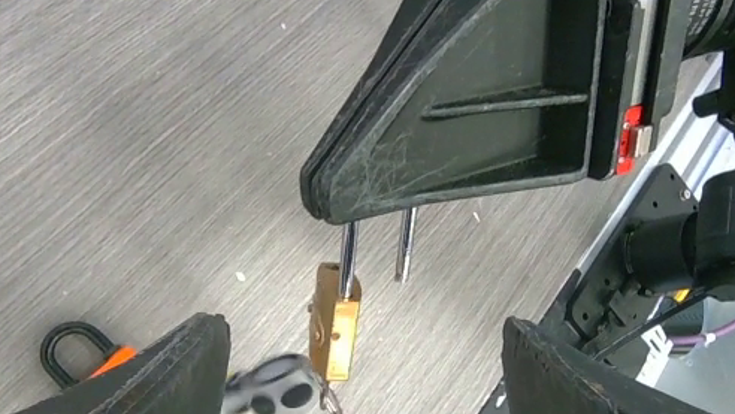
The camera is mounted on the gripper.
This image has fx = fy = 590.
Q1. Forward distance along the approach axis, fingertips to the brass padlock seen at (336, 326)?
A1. Around 1.0cm forward.

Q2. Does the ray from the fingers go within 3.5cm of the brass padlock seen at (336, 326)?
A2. Yes.

